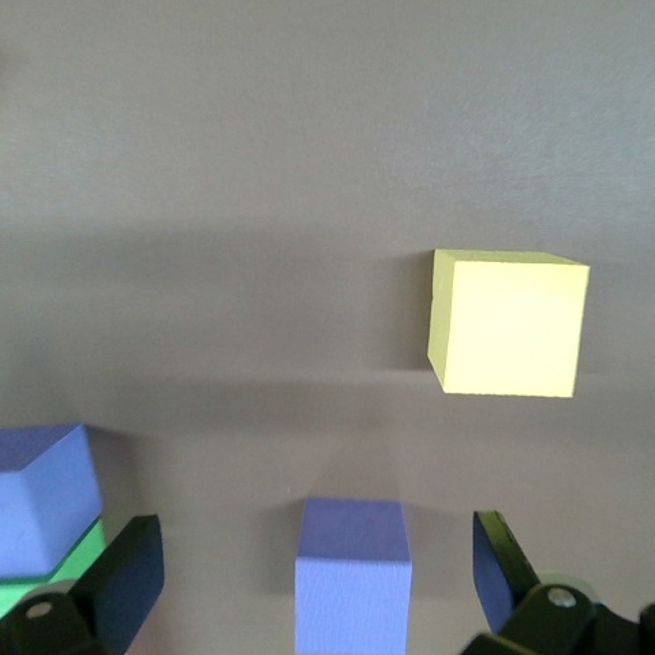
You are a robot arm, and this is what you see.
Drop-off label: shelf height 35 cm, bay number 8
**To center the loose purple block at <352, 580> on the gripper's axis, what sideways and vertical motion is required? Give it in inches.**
right 0.5 inches, down 3.3 inches

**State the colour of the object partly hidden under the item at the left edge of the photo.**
Bright green

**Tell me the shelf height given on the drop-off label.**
The shelf height on the label is 35 cm.

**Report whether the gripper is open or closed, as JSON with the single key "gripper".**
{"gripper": "open"}

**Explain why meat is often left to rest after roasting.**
Resting lets the juices settle back into the meat so that it stays moist when cut.

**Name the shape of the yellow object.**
A cube

